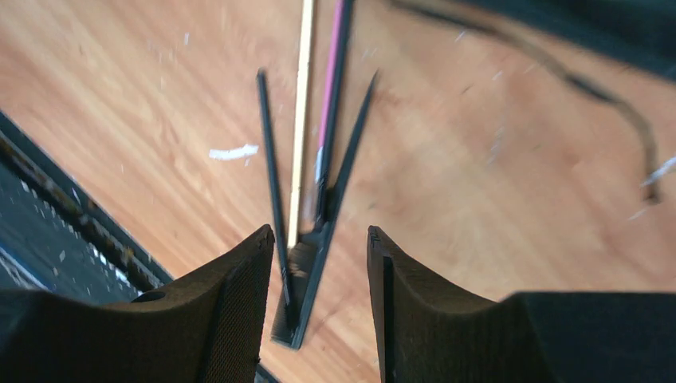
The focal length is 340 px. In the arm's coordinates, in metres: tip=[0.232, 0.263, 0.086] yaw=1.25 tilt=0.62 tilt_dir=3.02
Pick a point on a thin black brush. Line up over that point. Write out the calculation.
Thin black brush: at (275, 195)
Going straight down, the gripper lands at: (341, 190)
Offset right in the image: about -0.043 m
Offset up in the image: about -0.005 m
Image right, in the arm's axes = (cos(yaw), sin(yaw)) = (cos(1.25), sin(1.25)) = (0.315, 0.949)
Image up, in the arm's axes = (-sin(yaw), cos(yaw)) = (-0.949, 0.315)
Move = offset right * image right + offset up * image up = -0.043 * (0.315, 0.949) + (-0.005) * (-0.949, 0.315) = (-0.009, -0.042) m
New position = tip + move = (0.232, 0.263) + (-0.009, -0.042) = (0.223, 0.221) m
Length of the move = sqrt((-0.009)^2 + (-0.042)^2) = 0.043 m
Already lined up (within 0.02 m)? 0.043 >= 0.02, so no
